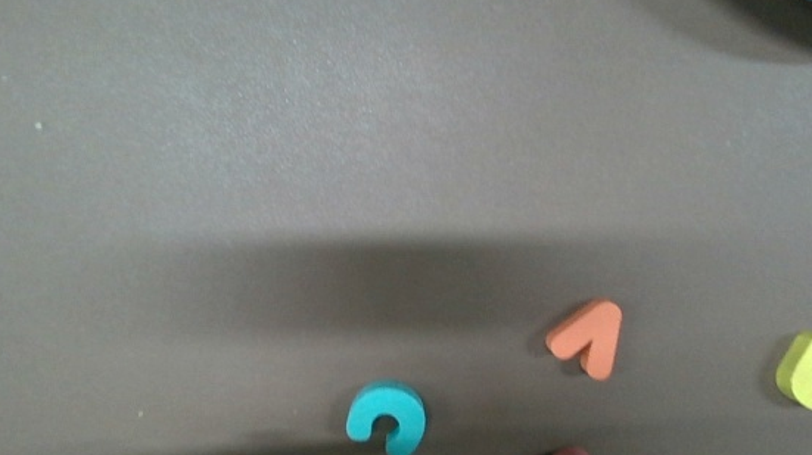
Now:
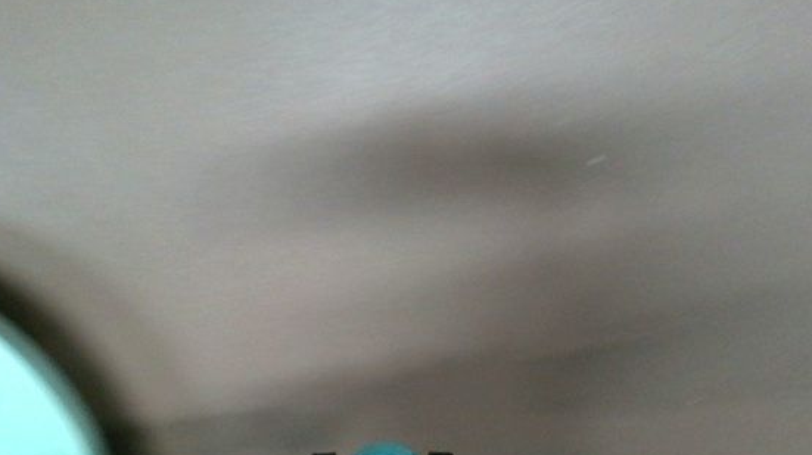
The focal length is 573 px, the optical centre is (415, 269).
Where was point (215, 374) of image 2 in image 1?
out of view
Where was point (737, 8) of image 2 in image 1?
[185, 10]
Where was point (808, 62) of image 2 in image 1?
[251, 77]
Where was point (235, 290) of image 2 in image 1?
out of view
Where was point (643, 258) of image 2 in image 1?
[83, 245]
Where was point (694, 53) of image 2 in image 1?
[143, 44]
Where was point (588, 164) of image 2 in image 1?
[29, 133]
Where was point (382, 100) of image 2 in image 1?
out of view
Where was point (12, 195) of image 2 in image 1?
out of view
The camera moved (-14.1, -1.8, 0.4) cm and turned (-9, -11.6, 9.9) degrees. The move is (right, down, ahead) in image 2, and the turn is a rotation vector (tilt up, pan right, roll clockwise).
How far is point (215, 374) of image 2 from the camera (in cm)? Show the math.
In image 1: out of view, so can't triangulate
Depth by eye ≈ 20.9 cm
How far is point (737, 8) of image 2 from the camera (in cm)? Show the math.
In image 1: (185, 10)
Lens distortion: small
Without the rotation = (185, 10) rotated by (9, 11.6, -9.9) degrees = (250, -49)
Parallax in x = 250 − 737 = -487 px
Pixels from centre = 250 − 415 = -165 px
Depth = (focal length × move right − pixels from centre × move ahead) / parallax = (573 × (-14.1) − (-165) × 0.4) / (-487) = (-8079.3 − (-66)) / (-487) = -8013.3 / (-487) = 16.5 cm
